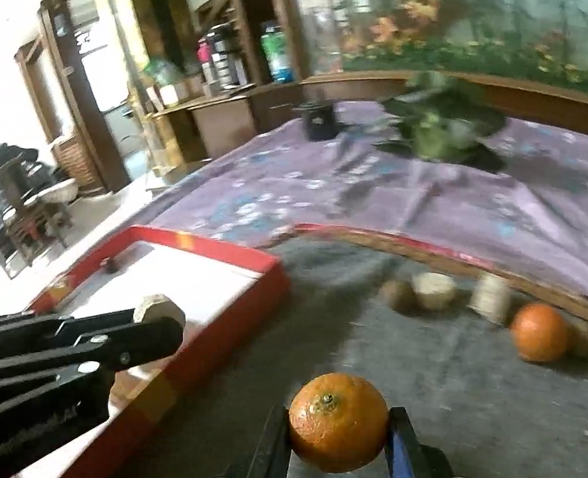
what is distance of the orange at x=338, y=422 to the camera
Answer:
approx. 9.4 centimetres
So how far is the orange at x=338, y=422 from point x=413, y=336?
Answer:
approx. 12.7 centimetres
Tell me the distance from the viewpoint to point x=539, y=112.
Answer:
approx. 96.0 centimetres
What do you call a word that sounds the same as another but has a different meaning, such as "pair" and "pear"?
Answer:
Such a word is called a homophone.
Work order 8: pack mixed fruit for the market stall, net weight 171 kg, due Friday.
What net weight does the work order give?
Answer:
The work order gives a net weight of 171 kg.
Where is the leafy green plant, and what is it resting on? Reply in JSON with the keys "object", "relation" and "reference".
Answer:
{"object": "leafy green plant", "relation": "on", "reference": "purplish cloth"}
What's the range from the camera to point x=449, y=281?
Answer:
approx. 21.6 centimetres
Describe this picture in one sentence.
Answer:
A gripper's view of a dark grey tabletop shows small round fruits and other small items, a red-rimmed container on the left, and a purplish cloth with a leafy plant behind.
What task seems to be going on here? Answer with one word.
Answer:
Sorting
